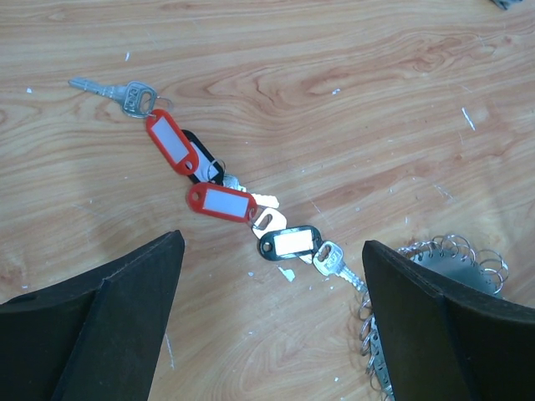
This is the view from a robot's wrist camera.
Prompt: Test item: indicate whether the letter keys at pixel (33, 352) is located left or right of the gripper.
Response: I can't find the letter keys in this picture.

